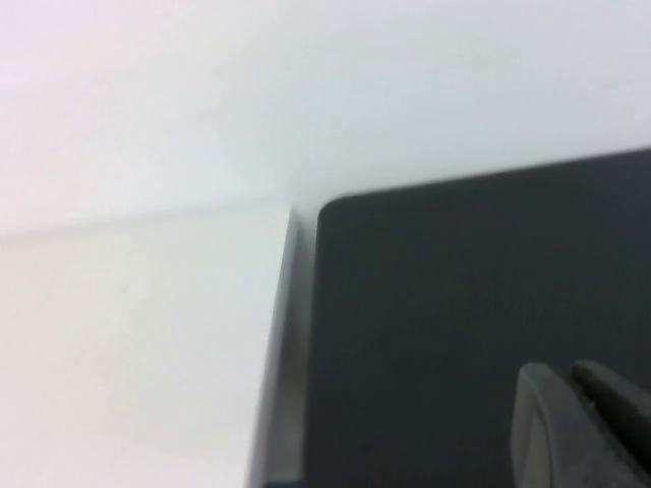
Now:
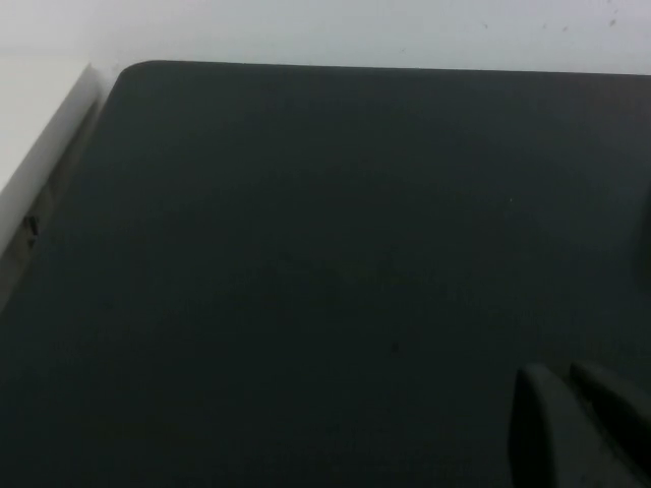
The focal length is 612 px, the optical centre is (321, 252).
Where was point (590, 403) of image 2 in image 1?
on the gripper
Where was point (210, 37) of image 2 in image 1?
[382, 166]
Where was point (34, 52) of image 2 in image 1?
[248, 201]
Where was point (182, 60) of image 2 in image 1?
[362, 186]
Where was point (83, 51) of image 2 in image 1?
[285, 194]
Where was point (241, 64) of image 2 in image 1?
[412, 183]
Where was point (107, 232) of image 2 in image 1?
[348, 377]
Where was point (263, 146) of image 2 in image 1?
[448, 273]
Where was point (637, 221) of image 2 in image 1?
out of view
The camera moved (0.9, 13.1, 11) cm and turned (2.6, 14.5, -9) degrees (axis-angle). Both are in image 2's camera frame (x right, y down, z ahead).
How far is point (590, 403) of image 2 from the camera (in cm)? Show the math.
In image 1: it moves with the camera, so can't triangulate
Depth ≈ 9.3 cm
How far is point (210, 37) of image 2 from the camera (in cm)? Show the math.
In image 1: (382, 166)
Lens distortion: small
Without the rotation = (382, 166) rotated by (-2.6, -14.5, 9) degrees = (237, 192)
Parallax in y = 192 − 37 = 155 px
Pixels from centre = 192 − 252 = -60 px
Depth = (focal length × move down − pixels from centre × move ahead) / parallax = (612 × 13.1 − (-60) × 11) / 155 = (8017.2 − (-660)) / 155 = 8677.2 / 155 = 56.0 cm
